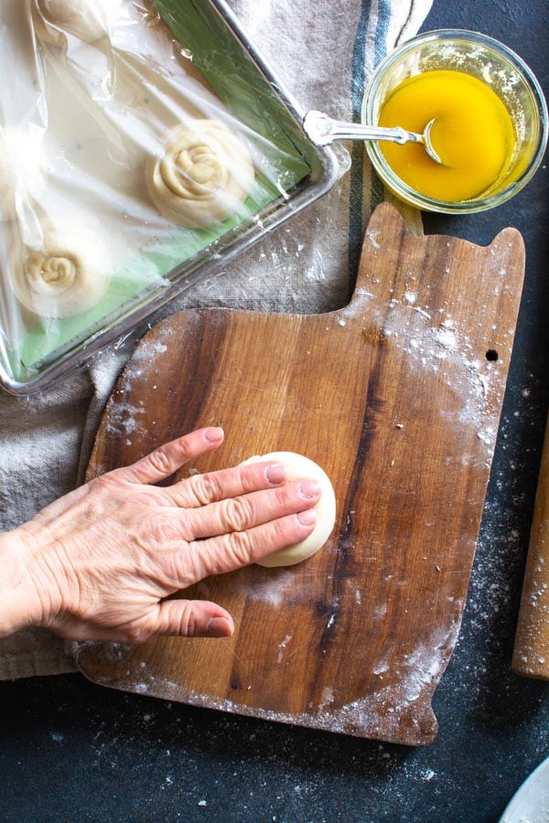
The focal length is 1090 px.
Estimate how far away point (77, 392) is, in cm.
76.0
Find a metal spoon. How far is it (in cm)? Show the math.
Location: (358, 131)
Edges: (303, 123), (431, 144)
Apparent size = √((431 - 303)² + (144 - 123)²) = 130 px
Physical size ≈ 8.4 cm
Distance = focal length × physical size / apparent size = 1090 × 8.4 / 130 = 70.4 cm
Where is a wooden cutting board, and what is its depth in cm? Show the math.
Location: (380, 468)
Edges: (266, 717), (398, 216)
Apparent size = √((398 - 266)² + (717 - 216)²) = 518 px
Physical size ≈ 34.8 cm
Distance = focal length × physical size / apparent size = 1090 × 34.8 / 518 = 73.2 cm
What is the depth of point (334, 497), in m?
0.73
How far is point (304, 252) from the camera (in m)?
0.76
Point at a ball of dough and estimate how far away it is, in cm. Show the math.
Location: (321, 507)
Edges: (301, 454), (305, 559)
Apparent size = √((305 - 301)² + (559 - 454)²) = 105 px
Physical size ≈ 6.8 cm
Distance = focal length × physical size / apparent size = 1090 × 6.8 / 105 = 70.6 cm
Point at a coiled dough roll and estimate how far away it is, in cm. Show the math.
Location: (199, 175)
Edges: (164, 216), (234, 133)
Apparent size = √((234 - 164)² + (216 - 133)²) = 109 px
Physical size ≈ 7.1 cm
Distance = focal length × physical size / apparent size = 1090 × 7.1 / 109 = 71.0 cm
